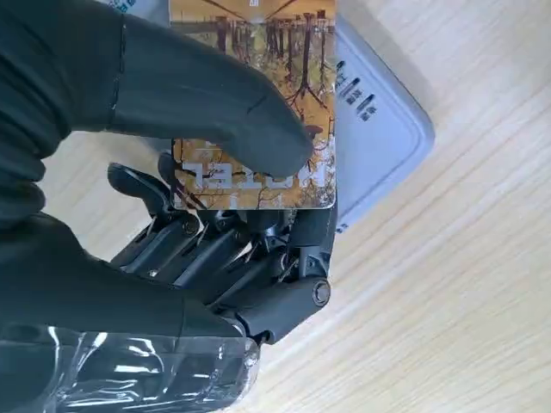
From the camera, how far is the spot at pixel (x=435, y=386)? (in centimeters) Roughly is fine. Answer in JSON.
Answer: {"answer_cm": 22}
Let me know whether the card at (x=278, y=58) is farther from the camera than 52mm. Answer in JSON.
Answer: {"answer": true}
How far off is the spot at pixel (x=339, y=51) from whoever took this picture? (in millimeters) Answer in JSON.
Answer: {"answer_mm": 132}
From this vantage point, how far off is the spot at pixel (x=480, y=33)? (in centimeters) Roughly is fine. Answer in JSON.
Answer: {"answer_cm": 15}
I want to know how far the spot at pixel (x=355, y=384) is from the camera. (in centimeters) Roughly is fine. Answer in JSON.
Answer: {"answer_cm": 22}
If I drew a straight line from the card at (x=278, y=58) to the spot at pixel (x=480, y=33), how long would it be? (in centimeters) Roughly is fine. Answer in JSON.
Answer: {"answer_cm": 9}
